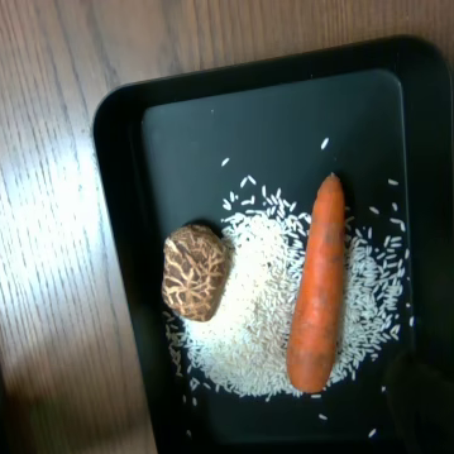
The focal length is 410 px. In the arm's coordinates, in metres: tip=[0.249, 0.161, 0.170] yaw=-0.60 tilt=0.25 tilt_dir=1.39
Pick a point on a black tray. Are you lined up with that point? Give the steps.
Black tray: pixel (361, 95)
Going straight down, the gripper lands at: (221, 221)
Error right in the image ≈ 0.079 m
Error up in the image ≈ 0.077 m
Image right, in the arm's axes = (cos(yaw), sin(yaw)) = (cos(-0.60), sin(-0.60)) = (0.825, -0.565)
Image up, in the arm's axes = (-sin(yaw), cos(yaw)) = (0.565, 0.825)
Move = error right × image right + error up × image up = 0.079 × (0.825, -0.565) + 0.077 × (0.565, 0.825) = (0.109, 0.019) m
Goal = tip + move = (0.249, 0.161) + (0.109, 0.019) = (0.358, 0.180) m
Distance to move = √(0.109² + 0.019²) = 0.111 m
Lined up (within 0.02 m)? 0.111 ≥ 0.02, so no
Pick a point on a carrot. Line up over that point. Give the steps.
Carrot: pixel (315, 321)
Going straight down, the gripper lands at: (221, 221)
Error right in the image ≈ 0.059 m
Error up in the image ≈ -0.056 m
Image right, in the arm's axes = (cos(yaw), sin(yaw)) = (cos(-0.60), sin(-0.60)) = (0.825, -0.565)
Image up, in the arm's axes = (-sin(yaw), cos(yaw)) = (0.565, 0.825)
Move = error right × image right + error up × image up = 0.059 × (0.825, -0.565) + (-0.056) × (0.565, 0.825) = (0.017, -0.080) m
Goal = tip + move = (0.249, 0.161) + (0.017, -0.080) = (0.266, 0.081) m
Distance to move = √(0.017² + (-0.080)²) = 0.082 m
Lined up before the move (within 0.02 m)? 0.082 ≥ 0.02, so no
